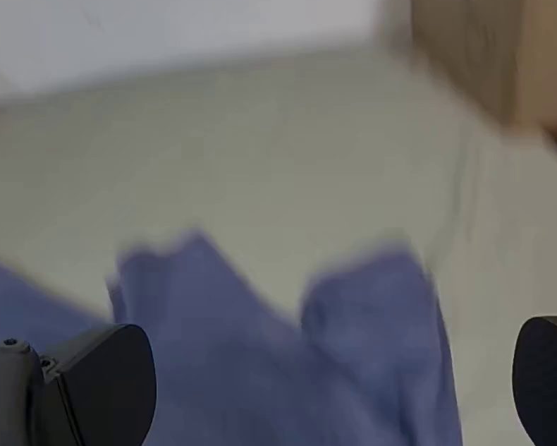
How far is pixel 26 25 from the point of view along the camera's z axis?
1024 millimetres

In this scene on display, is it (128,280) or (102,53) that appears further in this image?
(102,53)

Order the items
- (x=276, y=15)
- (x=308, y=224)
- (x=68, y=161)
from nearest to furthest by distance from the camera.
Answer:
1. (x=308, y=224)
2. (x=68, y=161)
3. (x=276, y=15)

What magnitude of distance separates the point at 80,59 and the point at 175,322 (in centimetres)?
102.6

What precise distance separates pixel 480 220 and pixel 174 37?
94.7 centimetres

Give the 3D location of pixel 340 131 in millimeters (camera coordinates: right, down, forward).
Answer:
(111, -165, 708)

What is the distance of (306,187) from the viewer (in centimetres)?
59.4

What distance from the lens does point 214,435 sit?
0.330 meters

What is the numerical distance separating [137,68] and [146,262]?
0.818m

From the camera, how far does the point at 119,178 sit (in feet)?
2.262

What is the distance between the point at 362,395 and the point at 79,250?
1.411 feet

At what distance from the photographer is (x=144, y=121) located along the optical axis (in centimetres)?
86.5

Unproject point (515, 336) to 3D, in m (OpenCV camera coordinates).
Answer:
(0.230, 0.126, 0.351)

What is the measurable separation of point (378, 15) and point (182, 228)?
2.609 ft

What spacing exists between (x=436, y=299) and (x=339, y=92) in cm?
57.8

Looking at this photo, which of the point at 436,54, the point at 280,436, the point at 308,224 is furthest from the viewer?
the point at 436,54

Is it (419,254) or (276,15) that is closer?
(419,254)

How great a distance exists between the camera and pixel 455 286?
0.415 meters

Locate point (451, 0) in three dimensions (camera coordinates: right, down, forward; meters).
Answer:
(0.376, -0.481, 0.724)

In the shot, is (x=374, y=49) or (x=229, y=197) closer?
(x=229, y=197)

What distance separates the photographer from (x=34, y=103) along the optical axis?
3.693ft

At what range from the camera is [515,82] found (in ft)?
1.753

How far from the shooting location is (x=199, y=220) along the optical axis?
1.874ft
